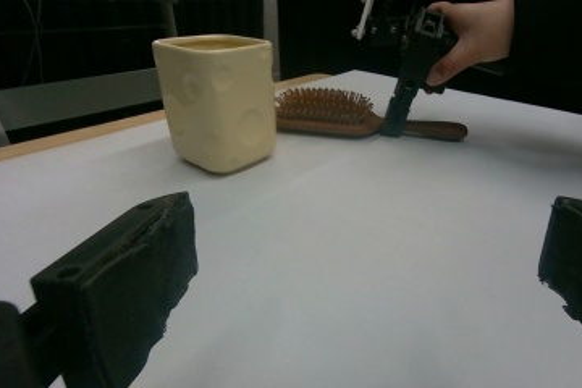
In the real scene, the cup at x=219, y=101 and the brush at x=324, y=109 are separated by 15.0 cm, point to point.
Edge to edge, the cup spans 9.8 cm.
Measured from the camera, the brush is 41.0 cm away.
The estimated depth of the cup from the camera is 28.6 cm.
